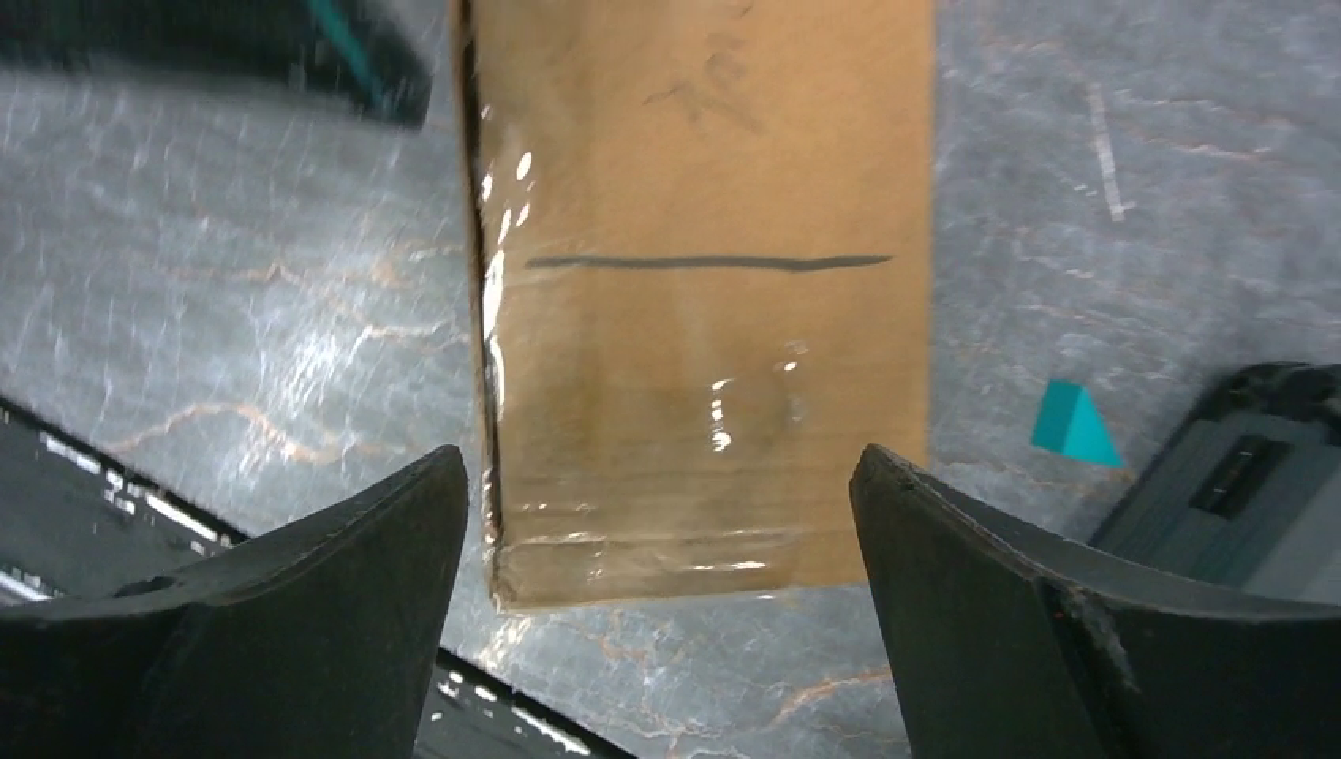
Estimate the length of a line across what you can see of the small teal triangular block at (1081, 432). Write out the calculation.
Actual size ~ 3.0 cm
Edges: (1075, 458), (1091, 398)
Size in the image = sqrt((1091 - 1075)**2 + (458 - 398)**2) = 62 px
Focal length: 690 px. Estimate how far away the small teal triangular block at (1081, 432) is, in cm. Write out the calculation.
Depth = focal length * actual size / size in the image = 690 * 3.0 / 62 = 33.4 cm
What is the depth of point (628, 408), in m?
0.166
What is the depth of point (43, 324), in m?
0.292
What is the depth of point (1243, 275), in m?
0.361
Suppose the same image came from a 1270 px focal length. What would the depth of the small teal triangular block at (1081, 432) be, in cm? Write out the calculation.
Depth = focal length * actual size / size in the image = 1270 * 3.0 / 62 = 61.5 cm
